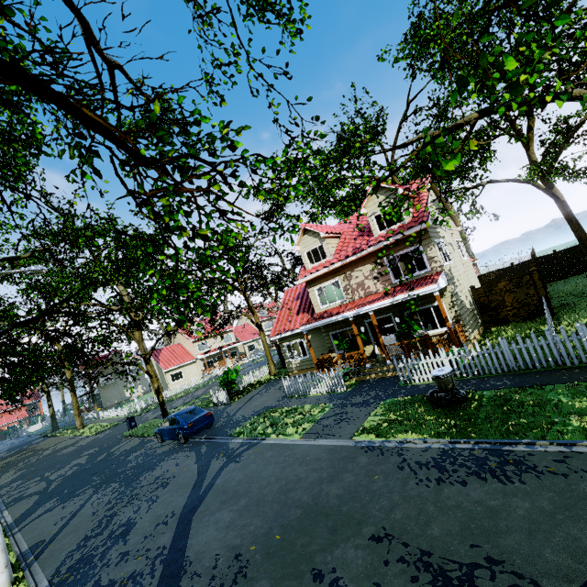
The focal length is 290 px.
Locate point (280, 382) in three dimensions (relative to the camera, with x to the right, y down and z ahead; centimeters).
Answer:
(-98, 651, 2158)

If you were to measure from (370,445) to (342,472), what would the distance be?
1.39 metres

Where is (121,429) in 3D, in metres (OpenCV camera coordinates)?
(-15.25, 12.08, 26.03)

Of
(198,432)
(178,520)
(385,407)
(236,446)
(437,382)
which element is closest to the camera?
(178,520)

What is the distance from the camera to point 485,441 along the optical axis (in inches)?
270

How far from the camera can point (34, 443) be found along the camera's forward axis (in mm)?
38781

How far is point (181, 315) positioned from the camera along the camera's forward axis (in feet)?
16.4

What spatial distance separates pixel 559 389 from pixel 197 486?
11.1 metres

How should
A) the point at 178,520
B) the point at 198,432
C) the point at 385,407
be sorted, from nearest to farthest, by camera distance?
the point at 178,520 → the point at 385,407 → the point at 198,432

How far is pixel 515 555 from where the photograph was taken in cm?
413

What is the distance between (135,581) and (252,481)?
11.1ft

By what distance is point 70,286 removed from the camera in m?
33.1

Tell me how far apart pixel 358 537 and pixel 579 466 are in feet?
13.8

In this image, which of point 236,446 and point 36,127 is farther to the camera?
point 236,446

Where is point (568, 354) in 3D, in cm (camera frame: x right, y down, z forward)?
(895, 199, 956)

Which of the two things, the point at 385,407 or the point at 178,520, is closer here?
the point at 178,520

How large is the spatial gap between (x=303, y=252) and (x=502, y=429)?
46.2 ft

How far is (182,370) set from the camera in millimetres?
44656

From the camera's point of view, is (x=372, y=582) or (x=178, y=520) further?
(x=178, y=520)

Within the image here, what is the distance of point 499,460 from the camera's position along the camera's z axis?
6129 millimetres

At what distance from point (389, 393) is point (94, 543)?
420 inches

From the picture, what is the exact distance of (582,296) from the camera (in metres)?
16.3

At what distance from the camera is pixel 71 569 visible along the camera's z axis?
7496 mm
